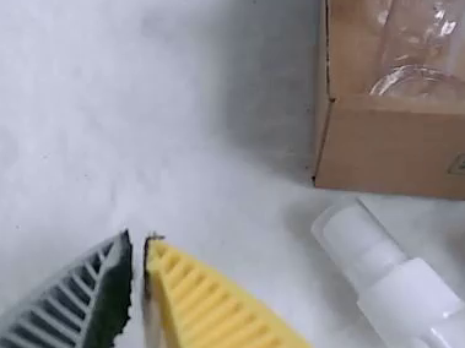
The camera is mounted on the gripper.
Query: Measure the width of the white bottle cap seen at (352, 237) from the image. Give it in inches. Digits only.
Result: 0.6
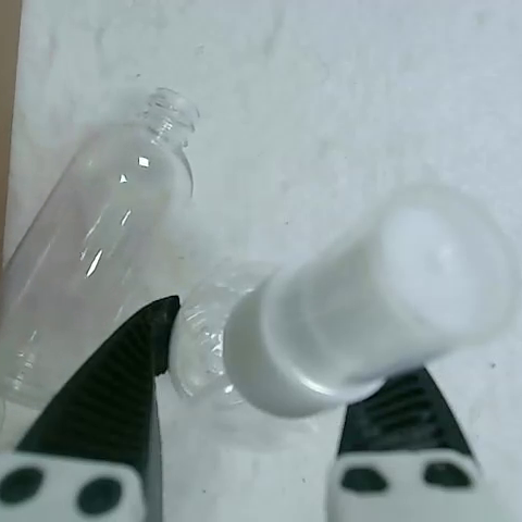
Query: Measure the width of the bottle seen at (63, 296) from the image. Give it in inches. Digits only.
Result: 1.8
